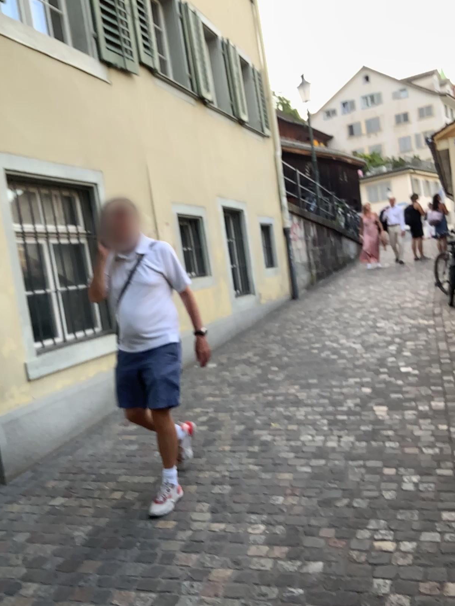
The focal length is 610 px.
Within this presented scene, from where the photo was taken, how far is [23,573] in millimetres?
2836

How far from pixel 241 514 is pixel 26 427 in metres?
1.84

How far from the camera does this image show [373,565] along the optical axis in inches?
99.9

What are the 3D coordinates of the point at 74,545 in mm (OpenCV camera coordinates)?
(-771, 1222, 3034)

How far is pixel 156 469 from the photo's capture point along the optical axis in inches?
152

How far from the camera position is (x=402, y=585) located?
2383 millimetres

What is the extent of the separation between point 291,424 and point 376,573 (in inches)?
77.5

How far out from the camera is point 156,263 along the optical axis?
3.35 metres

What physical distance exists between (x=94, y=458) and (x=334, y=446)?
1640 millimetres

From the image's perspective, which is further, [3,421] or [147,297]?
[3,421]

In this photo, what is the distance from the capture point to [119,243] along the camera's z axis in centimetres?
340

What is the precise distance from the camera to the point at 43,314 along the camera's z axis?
4.68 meters

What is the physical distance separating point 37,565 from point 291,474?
147 cm

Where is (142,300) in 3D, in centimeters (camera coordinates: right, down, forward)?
(-48, -2, 339)

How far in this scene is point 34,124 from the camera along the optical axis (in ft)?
15.9

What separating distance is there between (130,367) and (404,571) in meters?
1.73

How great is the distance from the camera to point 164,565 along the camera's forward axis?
9.02 feet

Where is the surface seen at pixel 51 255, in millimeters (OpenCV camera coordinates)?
(-1430, -392, 4957)

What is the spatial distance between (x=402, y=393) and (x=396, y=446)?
3.52 feet
